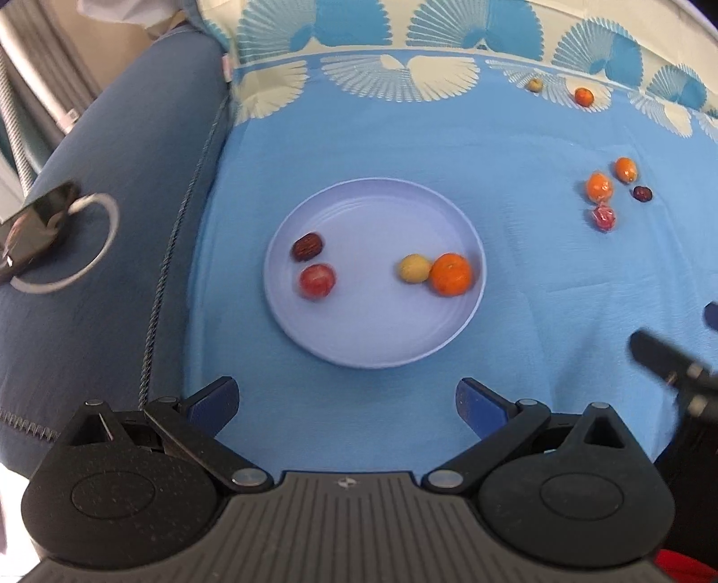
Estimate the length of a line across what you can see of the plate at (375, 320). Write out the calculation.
True size ~ 20.0 cm
Edge pixels: (264, 273), (486, 273)
Size in the image = 486 - 264 = 222 px
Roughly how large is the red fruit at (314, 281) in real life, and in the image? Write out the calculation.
True size ~ 3.2 cm
Edge pixels: (299, 281), (335, 281)
Size in the image = 335 - 299 = 36 px
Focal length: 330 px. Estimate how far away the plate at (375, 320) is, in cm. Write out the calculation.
Depth = focal length * true size / size in the image = 330 * 20.0 / 222 = 29.7 cm
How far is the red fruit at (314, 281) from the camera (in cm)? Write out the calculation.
Depth = focal length * true size / size in the image = 330 * 3.2 / 36 = 29.3 cm
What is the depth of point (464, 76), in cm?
45.3
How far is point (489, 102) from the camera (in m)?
0.419
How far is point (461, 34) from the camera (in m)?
0.432
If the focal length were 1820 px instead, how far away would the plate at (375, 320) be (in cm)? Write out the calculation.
Depth = focal length * true size / size in the image = 1820 * 20.0 / 222 = 164.0 cm
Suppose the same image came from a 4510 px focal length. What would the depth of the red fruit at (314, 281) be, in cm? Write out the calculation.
Depth = focal length * true size / size in the image = 4510 * 3.2 / 36 = 400.9 cm
